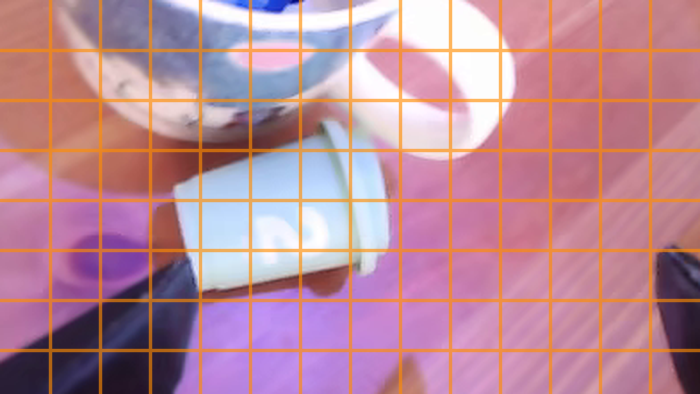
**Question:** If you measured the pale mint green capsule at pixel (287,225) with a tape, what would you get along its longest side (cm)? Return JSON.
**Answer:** {"result_cm": 4}

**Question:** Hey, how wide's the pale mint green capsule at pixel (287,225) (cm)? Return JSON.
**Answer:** {"result_cm": 3}

